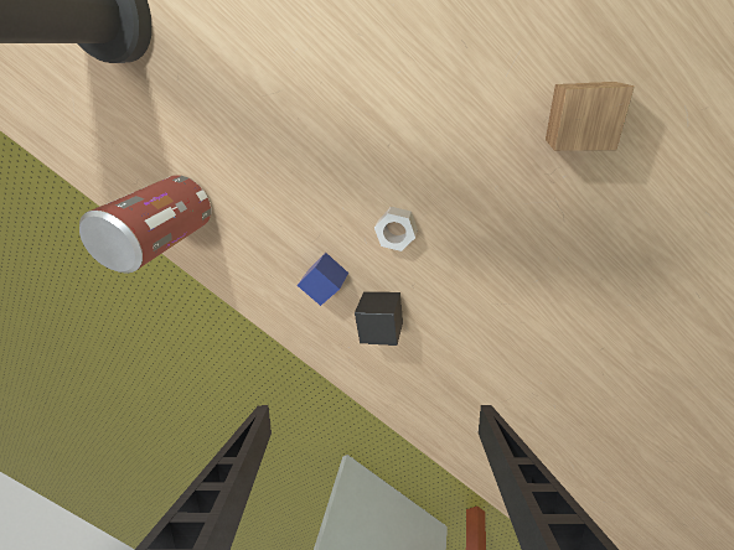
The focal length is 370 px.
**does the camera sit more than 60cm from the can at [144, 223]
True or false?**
False

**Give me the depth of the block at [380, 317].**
41.5cm

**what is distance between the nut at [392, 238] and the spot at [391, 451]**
158.1cm

